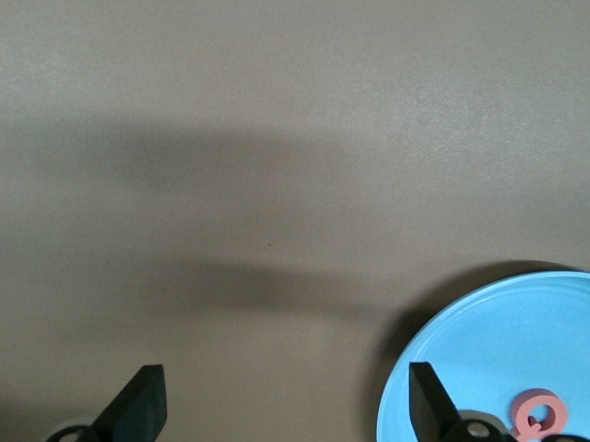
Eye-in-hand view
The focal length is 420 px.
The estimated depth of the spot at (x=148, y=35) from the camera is 22.8 cm.
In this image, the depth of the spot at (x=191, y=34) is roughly 22.7 cm.
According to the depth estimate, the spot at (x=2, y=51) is 23.4 cm from the camera.
